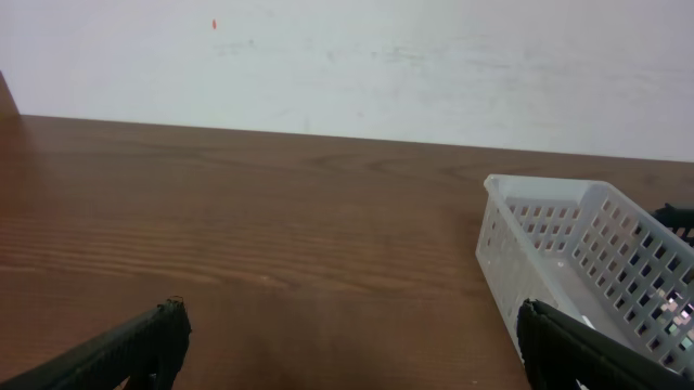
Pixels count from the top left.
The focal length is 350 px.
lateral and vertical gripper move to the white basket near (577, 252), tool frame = Right: 23.6 cm, down: 14.1 cm.
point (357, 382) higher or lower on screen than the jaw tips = Lower.
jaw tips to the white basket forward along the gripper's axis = 22.9 cm.
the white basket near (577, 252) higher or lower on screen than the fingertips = Higher.
